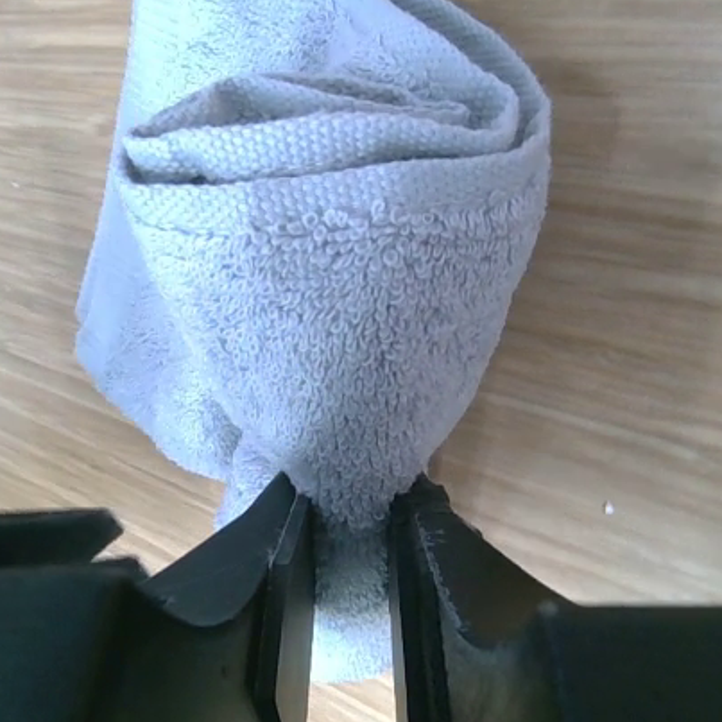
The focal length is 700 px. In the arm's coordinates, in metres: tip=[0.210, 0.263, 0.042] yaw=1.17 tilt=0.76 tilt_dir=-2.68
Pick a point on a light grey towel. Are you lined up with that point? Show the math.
Light grey towel: at (325, 196)
Going straight down, the gripper lands at: (429, 425)
Offset right in the image ≈ 0.012 m (measured parallel to the ground, though from here the point appears left of the landing spot)
Offset up in the image ≈ 0.062 m
Image right, in the arm's axes = (cos(yaw), sin(yaw)) = (cos(1.17), sin(1.17)) = (0.390, 0.921)
Image up, in the arm's axes = (-sin(yaw), cos(yaw)) = (-0.921, 0.390)
Move = offset right × image right + offset up × image up = 0.012 × (0.390, 0.921) + 0.062 × (-0.921, 0.390) = (-0.052, 0.035) m
Target = tip + move = (0.210, 0.263) + (-0.052, 0.035) = (0.158, 0.298) m
Length of the move = √((-0.052)² + 0.035²) = 0.063 m
Lined up (within 0.02 m)? 0.063 ≥ 0.02, so no
